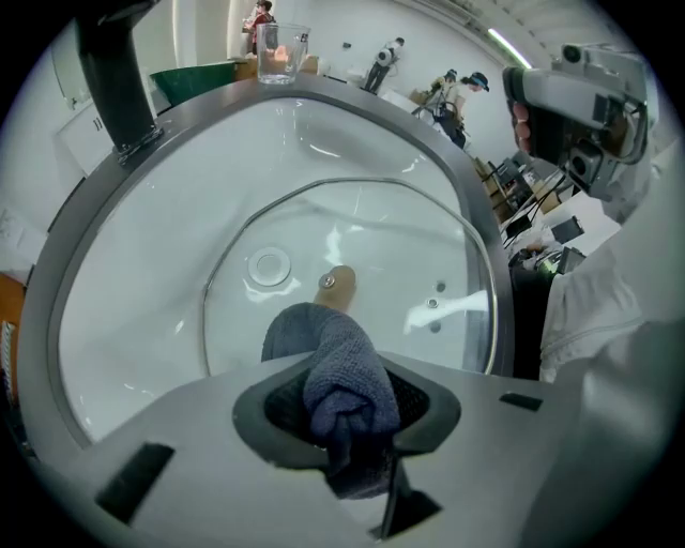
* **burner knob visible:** no
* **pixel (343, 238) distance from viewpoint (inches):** 9.7
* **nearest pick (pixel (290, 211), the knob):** knob
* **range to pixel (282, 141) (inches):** 7.8
